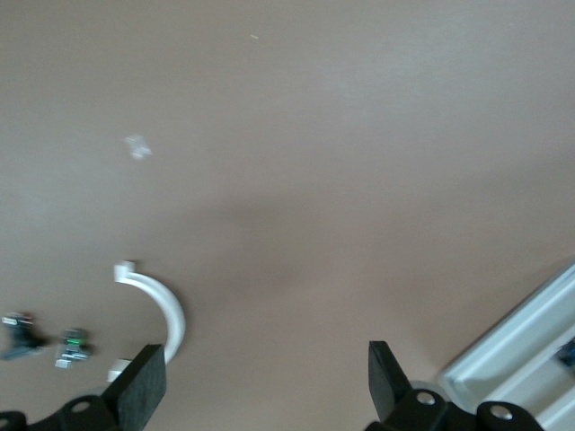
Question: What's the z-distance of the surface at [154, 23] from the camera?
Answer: About 17.4 inches.

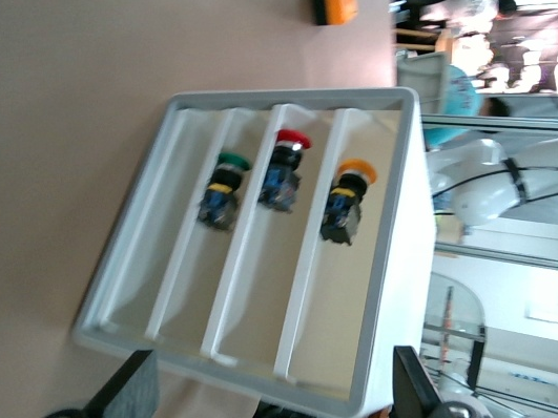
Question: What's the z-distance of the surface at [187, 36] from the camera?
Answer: About 19.8 inches.

